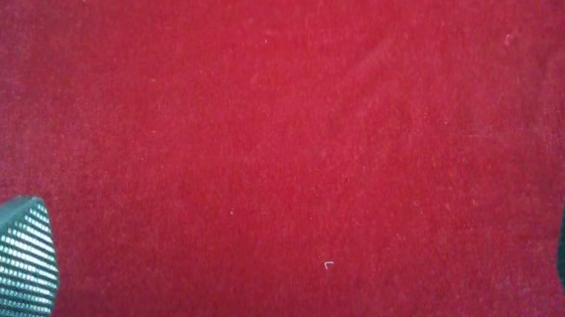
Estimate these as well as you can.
[request] Side offset from my fingertips to the red cloth near (x=238, y=105)? In centimetres, please. Format: JSON Count left as positive.
[reply] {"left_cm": 3.5}
[request] Let me know the depth of the red cloth near (x=238, y=105). In centimetres, please. Format: JSON
[reply] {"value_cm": 41.6}
